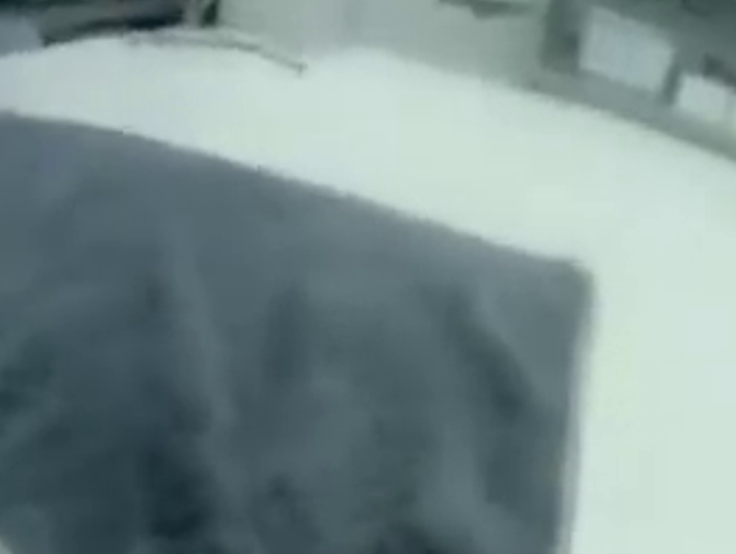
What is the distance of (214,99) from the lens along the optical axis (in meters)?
0.667

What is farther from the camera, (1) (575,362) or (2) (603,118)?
(2) (603,118)

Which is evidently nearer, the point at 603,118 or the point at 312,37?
the point at 603,118

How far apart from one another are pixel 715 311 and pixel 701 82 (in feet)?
7.185

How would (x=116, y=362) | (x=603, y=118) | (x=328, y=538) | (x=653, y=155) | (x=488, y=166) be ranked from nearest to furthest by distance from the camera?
(x=328, y=538) < (x=116, y=362) < (x=488, y=166) < (x=653, y=155) < (x=603, y=118)

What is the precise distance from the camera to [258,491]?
0.184m

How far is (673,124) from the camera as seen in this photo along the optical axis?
209.2 cm

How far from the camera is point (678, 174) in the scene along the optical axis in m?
0.752

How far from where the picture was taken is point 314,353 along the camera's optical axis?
0.250 m

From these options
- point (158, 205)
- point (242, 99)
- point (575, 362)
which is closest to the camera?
point (575, 362)

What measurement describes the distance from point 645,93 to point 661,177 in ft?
5.748

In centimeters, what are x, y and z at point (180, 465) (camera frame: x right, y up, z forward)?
(-6.5, -6.3, 18.8)

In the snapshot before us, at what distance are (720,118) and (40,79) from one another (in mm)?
2360

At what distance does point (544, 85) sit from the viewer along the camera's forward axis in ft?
7.194

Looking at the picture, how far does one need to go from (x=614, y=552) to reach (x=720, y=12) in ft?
9.165

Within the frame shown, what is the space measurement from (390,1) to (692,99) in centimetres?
150.2

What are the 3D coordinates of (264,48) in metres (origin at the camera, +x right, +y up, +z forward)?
(-0.206, 0.443, 1.083)

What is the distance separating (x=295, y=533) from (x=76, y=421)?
0.093 metres

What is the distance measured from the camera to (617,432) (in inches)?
9.54

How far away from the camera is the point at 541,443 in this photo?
0.220 meters

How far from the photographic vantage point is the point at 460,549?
6.80 inches

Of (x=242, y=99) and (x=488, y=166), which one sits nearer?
(x=488, y=166)

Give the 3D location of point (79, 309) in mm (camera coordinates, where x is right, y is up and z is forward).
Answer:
(-136, -12, 256)
